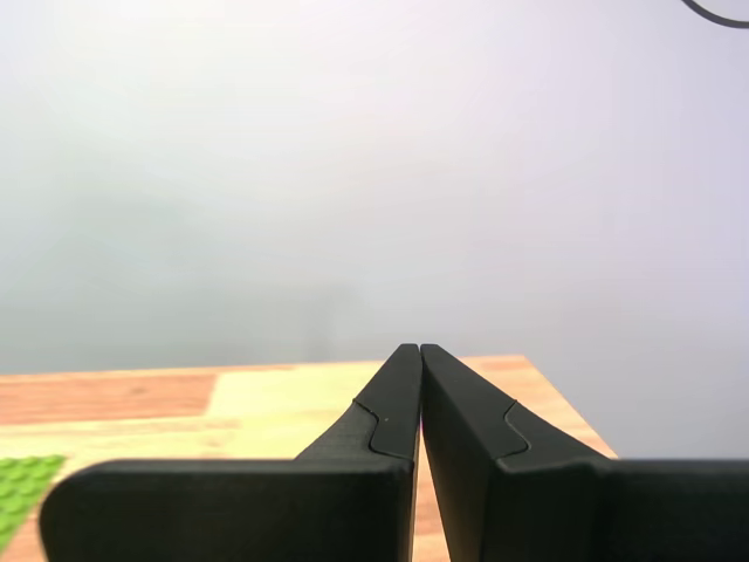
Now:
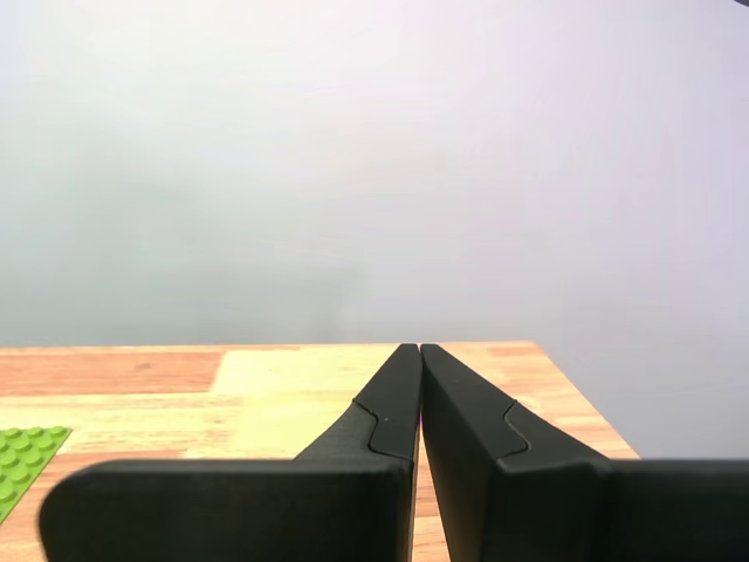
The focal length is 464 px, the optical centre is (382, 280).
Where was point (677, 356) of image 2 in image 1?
[666, 365]
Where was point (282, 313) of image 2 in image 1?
[275, 332]
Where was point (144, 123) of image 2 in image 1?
[135, 148]
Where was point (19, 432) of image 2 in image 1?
[14, 462]
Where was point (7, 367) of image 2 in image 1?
[0, 395]
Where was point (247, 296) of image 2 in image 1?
[239, 317]
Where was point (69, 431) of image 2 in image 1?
[65, 459]
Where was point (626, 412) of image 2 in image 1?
[620, 422]
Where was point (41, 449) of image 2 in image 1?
[37, 478]
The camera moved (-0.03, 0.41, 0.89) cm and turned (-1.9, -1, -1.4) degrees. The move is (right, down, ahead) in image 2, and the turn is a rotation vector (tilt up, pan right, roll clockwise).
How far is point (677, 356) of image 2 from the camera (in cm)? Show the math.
Match in image 1: (666, 365)
Lens distortion: small
Without the rotation = (666, 365) rotated by (1.9, 1, 1.4) degrees = (674, 357)
Disparity in x = 674 - 677 = -3 px, too small to triangulate
Depth by eye ~ 121.9 cm
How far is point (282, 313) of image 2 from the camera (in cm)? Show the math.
Match in image 1: (275, 332)
Lens distortion: small
Without the rotation = (275, 332) rotated by (1.9, 1, 1.4) degrees = (283, 314)
Disparity in x = 283 - 282 = 1 px, too small to triangulate
Depth by eye ~ 106.1 cm
